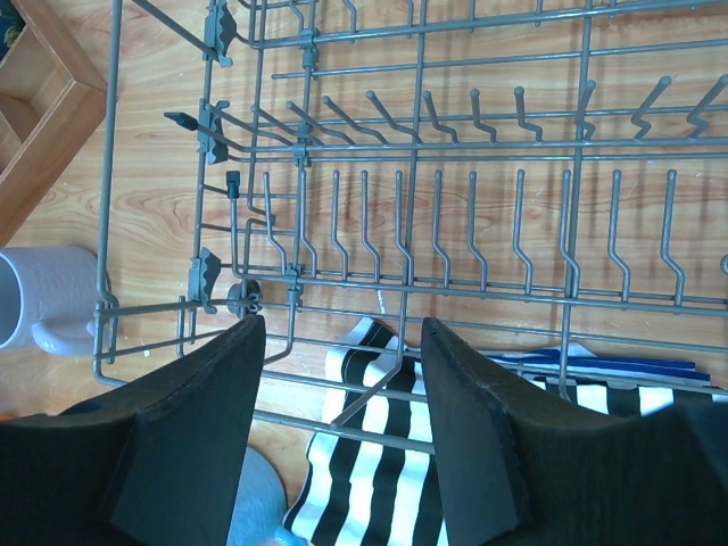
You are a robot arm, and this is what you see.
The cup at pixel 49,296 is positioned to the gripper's left.
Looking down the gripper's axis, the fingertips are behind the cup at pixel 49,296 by 15.9 cm.
